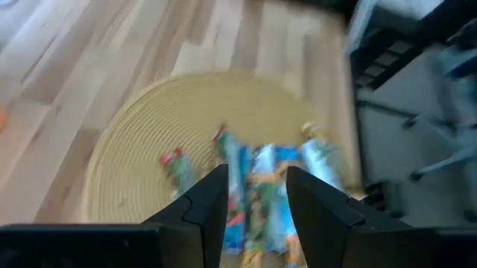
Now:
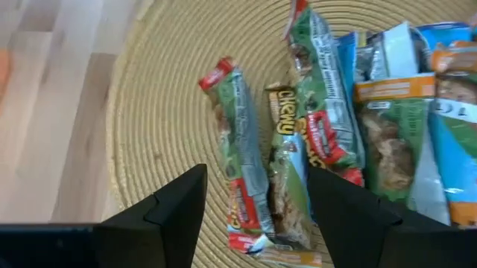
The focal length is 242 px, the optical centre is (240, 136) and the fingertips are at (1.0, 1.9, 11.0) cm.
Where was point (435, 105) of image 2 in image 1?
[276, 188]
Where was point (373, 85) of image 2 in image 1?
[253, 175]
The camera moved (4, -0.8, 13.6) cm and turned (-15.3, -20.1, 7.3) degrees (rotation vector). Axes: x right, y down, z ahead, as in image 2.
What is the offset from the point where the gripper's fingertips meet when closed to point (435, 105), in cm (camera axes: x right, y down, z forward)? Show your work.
In image 1: (276, 188)
Lens distortion: small
Without the rotation = (276, 188) rotated by (15.3, 20.1, -7.3) degrees = (373, 113)
Disparity in x = 373 - 435 = -62 px
Pixels from centre = 373 - 240 = 133 px
Depth = (focal length · move right - pixels from centre · move ahead) / disparity = (242 · 4 - 133 · 13.6) / (-62) = (968 - 1808.8) / (-62) = -840.8 / (-62) = 13.6 cm
Right of the camera ≈ 11.1 cm
Down from the camera ≈ -1.8 cm
From the fingertips = (right, down, depth) - fingertips = (11.1, -1.8, 13.6) - (1.0, 1.9, 11.0) = (10.1, -3.7, 2.6) cm
Between the fingers? no
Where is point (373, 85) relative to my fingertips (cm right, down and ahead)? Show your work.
In image 1: (253, 175)
Lens distortion: small, but the shift is too small to rely on once the turn is undone
Estimated depth ≈ 15.0 cm
Right of the camera = (x - centre x) · depth / focal length = (373 - 240) · 15.0 / 242 = 8.2 cm
Down from the camera = (y - centre y) · depth / focal length = (85 - 136) · 15.0 / 242 = -3.2 cm
From the fingertips = (right, down, depth) - fingertips = (8.2, -3.2, 15.0) - (1.0, 1.9, 11.0) = (7.2, -5.1, 4.0) cm
Between the fingers? no
